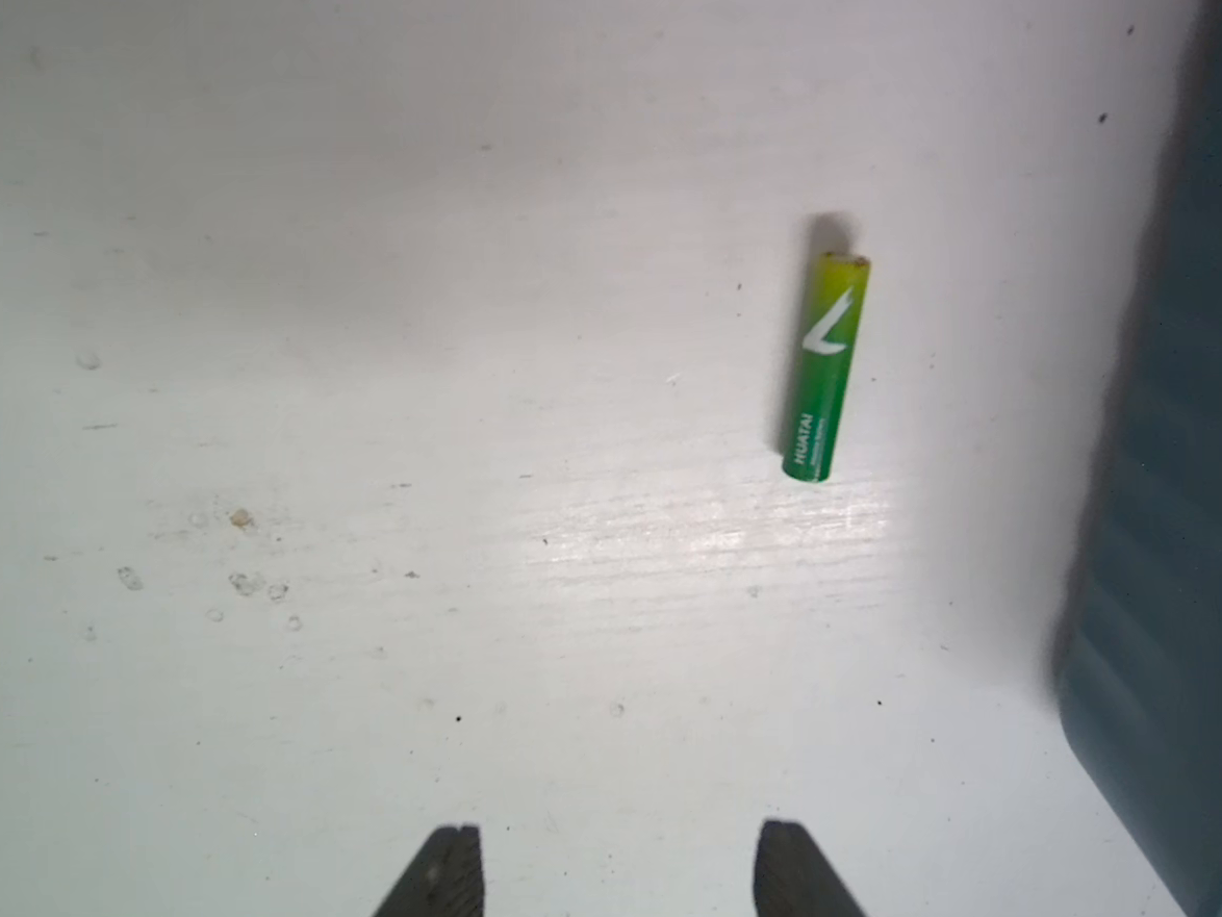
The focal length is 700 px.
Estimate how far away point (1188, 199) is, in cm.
13.0
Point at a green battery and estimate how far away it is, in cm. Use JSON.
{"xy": [825, 363], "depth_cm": 13.4}
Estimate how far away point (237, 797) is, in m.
0.17
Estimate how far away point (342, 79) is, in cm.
11.3
